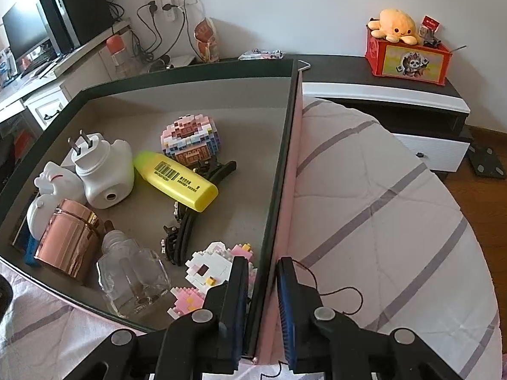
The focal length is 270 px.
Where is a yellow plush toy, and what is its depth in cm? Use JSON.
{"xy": [395, 25], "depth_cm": 70.1}
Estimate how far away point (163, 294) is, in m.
0.143
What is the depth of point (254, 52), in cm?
105.2
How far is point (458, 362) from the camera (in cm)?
10.0
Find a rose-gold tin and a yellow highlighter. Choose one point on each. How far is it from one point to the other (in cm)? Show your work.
Rose-gold tin: pixel (69, 245), depth ≈ 14.7 cm
Yellow highlighter: pixel (164, 173), depth ≈ 18.4 cm
Difference in the image plane ≈ 8.1 cm
Depth difference = 18.4 - 14.7 = 3.7 cm
Distance = √(difference in the image plane² + depth difference²) = √(8.1² + 3.7²) = 8.9 cm
